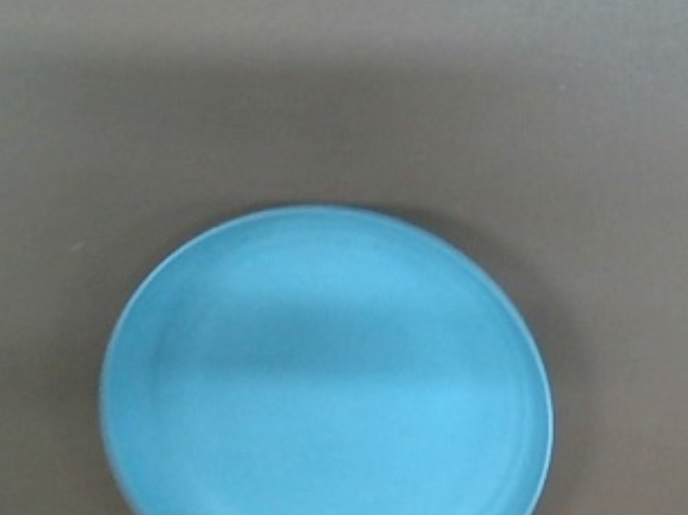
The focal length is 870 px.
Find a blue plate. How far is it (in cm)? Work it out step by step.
Pixel: (329, 401)
Edge pixels: (102, 413), (549, 413)
Size in pixels = 549 - 102 = 447 px
Real size ~ 20.4 cm
Depth = focal length * real size / size in pixels = 870 * 20.4 / 447 = 39.7 cm
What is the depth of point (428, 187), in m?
0.368
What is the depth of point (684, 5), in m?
0.337
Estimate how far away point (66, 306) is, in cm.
39.6
